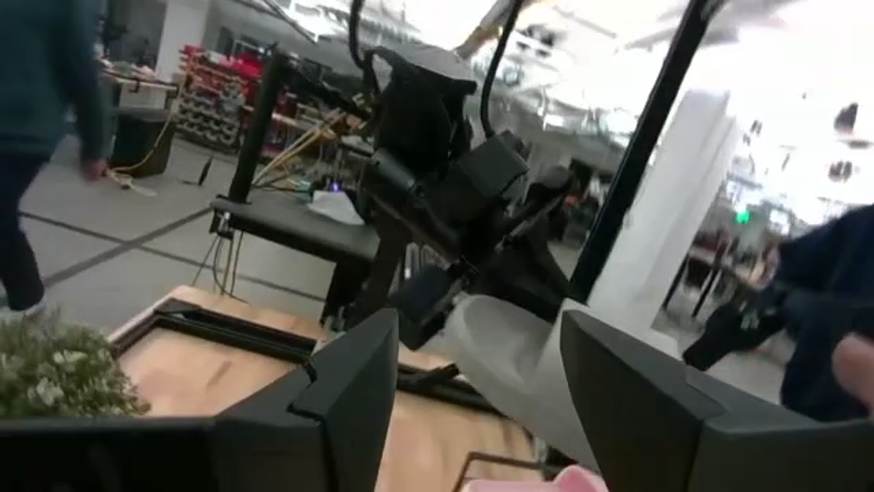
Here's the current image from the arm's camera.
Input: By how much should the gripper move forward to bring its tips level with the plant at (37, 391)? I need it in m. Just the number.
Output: 0.184
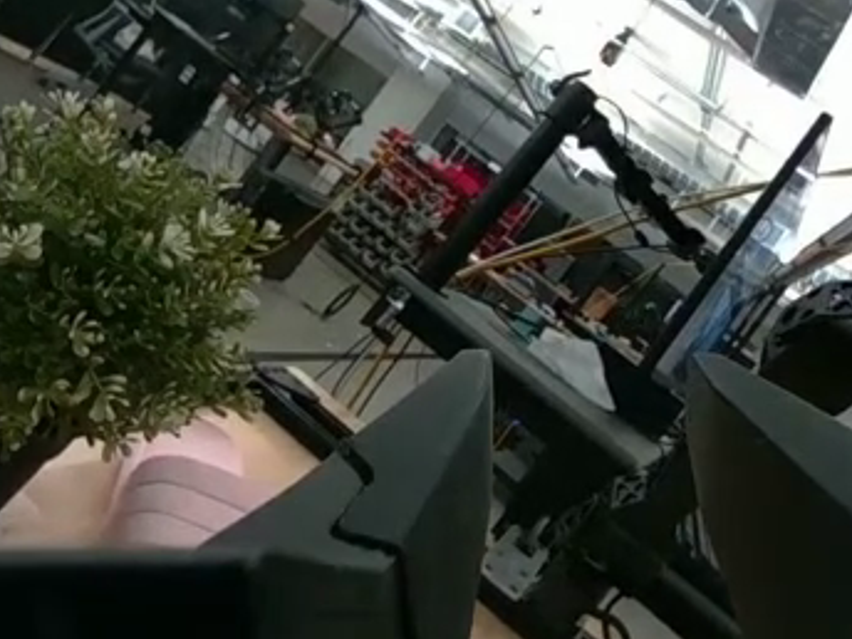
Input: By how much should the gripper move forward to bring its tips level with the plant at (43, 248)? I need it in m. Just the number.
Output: 0.218
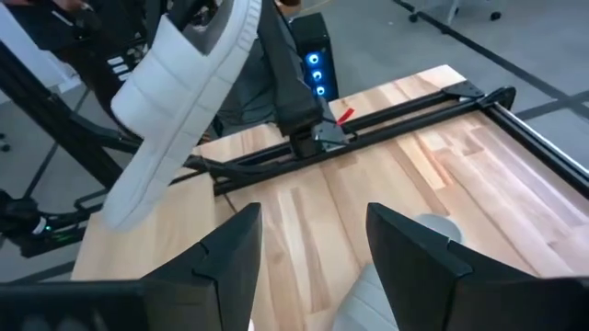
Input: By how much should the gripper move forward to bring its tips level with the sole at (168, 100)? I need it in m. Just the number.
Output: 0.111
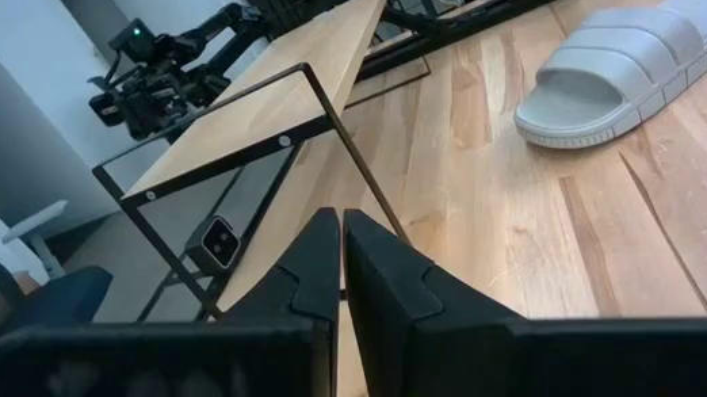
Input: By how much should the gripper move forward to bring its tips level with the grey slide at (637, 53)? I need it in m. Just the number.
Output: 0.235
